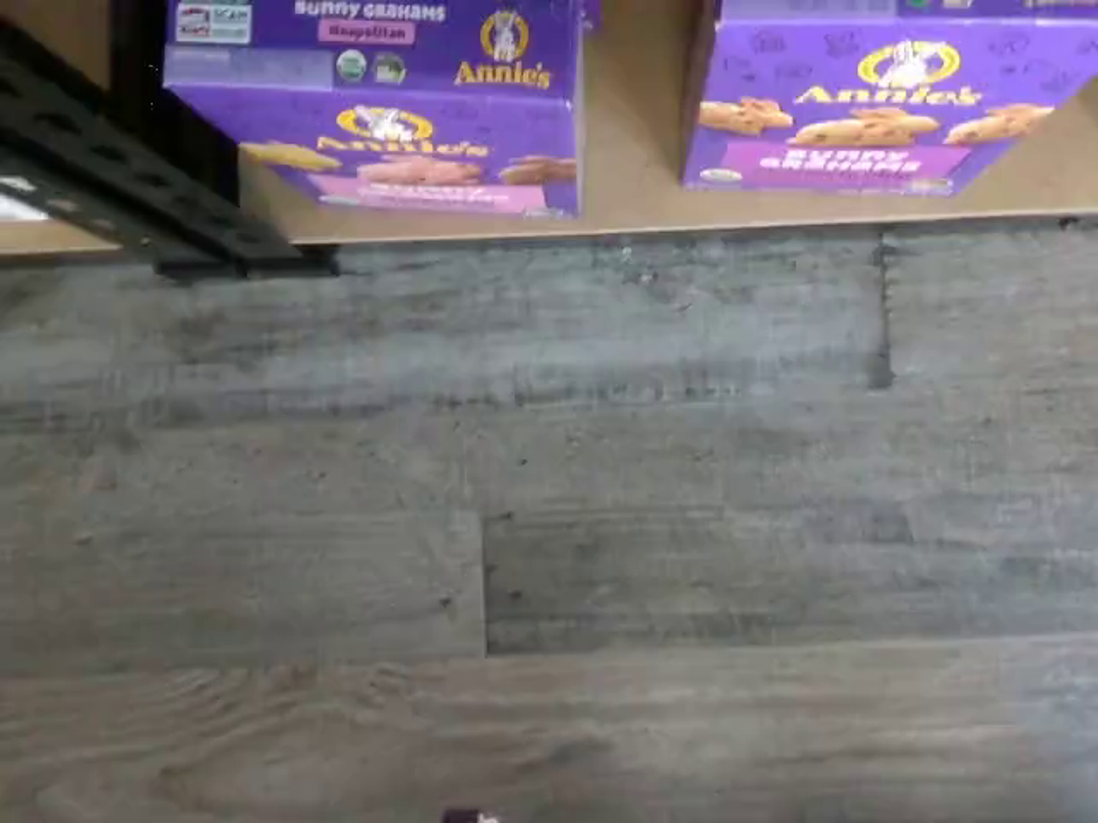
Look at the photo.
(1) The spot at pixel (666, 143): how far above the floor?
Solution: Its height is 7.2 centimeters.
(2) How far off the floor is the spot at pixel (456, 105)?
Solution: It's 26.4 centimeters up.
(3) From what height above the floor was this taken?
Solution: It's 60.5 centimeters up.
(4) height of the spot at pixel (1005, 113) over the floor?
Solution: It's 19.4 centimeters up.
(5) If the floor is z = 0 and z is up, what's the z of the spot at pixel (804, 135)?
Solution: Its height is 16.8 centimeters.
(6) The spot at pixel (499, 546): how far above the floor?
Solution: Its height is 0.0 centimeters.
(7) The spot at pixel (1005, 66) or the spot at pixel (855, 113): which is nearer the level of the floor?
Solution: It's the spot at pixel (855, 113).
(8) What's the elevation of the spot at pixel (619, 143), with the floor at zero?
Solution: Its height is 7.3 centimeters.
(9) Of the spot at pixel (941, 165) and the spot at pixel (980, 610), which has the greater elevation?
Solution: The spot at pixel (941, 165) is higher.
